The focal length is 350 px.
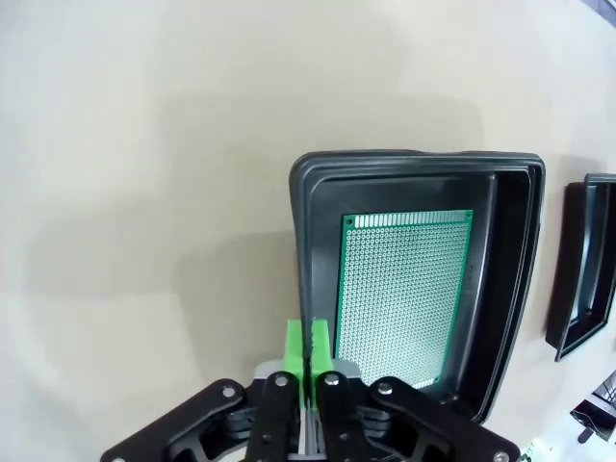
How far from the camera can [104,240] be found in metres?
0.159

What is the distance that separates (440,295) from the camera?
0.568 feet

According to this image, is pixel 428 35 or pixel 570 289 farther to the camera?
pixel 570 289

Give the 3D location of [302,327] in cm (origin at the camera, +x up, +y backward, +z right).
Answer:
(-3.4, -12.4, -0.2)

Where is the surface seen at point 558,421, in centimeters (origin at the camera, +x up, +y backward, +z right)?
(-30.0, -39.6, 40.6)

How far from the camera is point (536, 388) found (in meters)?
0.328

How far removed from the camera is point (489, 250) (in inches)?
6.74

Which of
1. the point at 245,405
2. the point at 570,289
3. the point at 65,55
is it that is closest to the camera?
the point at 245,405

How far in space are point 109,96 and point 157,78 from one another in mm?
26

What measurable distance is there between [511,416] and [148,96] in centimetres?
46.3

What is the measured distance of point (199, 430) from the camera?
0.083 m

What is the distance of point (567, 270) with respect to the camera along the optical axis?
267mm

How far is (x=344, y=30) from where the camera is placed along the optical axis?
0.564 feet

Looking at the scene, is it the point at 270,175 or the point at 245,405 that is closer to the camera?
the point at 245,405

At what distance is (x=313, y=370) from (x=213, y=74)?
144mm

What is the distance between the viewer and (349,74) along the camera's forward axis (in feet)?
0.588

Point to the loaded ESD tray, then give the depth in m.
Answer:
(504, 289), 0.167 m
